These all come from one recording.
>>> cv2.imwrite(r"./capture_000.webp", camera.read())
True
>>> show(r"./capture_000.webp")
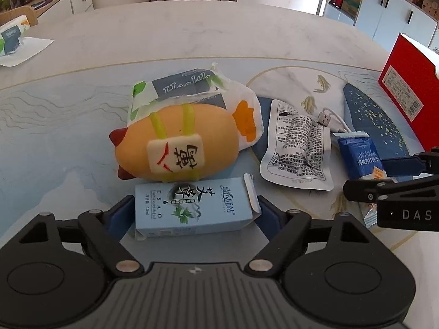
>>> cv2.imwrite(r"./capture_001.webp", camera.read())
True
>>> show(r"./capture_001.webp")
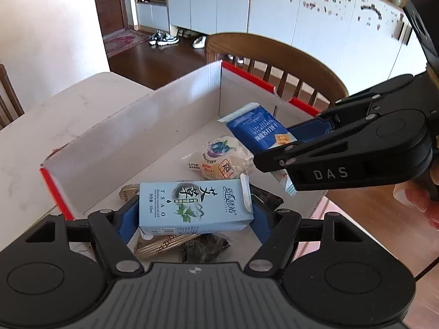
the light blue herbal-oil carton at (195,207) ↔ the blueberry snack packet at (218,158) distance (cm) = 16
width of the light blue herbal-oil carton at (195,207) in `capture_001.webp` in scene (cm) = 3
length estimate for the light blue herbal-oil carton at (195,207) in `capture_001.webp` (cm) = 7
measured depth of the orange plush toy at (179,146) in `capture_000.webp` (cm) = 12
